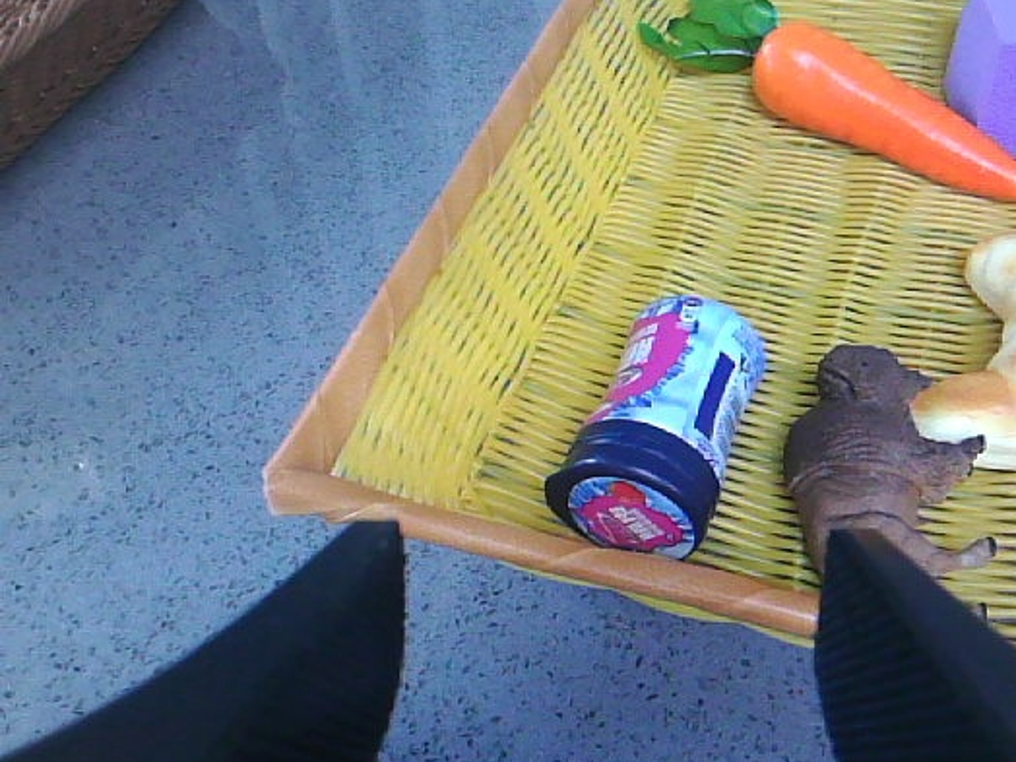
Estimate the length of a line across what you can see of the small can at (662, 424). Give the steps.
Actual size: about 4.2 cm
Opposite edges: (607, 394), (726, 460)
Apparent size = sqrt((726 - 607)^2 + (460 - 394)^2) = 136 px
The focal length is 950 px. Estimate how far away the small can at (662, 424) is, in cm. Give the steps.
Distance from the camera = focal length * actual size / apparent size = 950 * 4.2 / 136 = 29.3 cm
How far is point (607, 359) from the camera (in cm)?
35.6
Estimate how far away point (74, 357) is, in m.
0.37
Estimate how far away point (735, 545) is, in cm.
30.6
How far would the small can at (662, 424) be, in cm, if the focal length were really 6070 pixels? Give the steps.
Distance from the camera = focal length * actual size / apparent size = 6070 * 4.2 / 136 = 187.5 cm
